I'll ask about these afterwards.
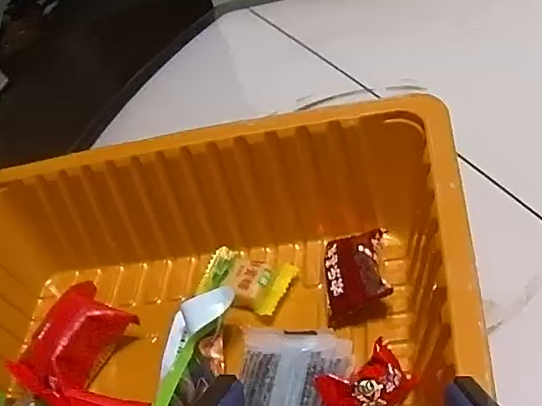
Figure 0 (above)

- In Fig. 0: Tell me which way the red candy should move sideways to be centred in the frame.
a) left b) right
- a
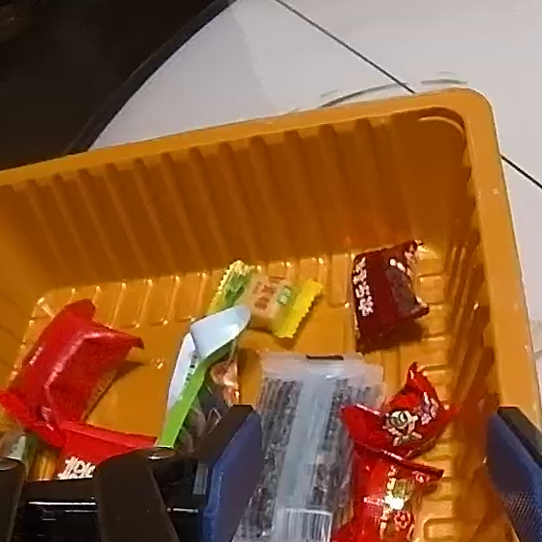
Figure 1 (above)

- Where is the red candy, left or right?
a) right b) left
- a
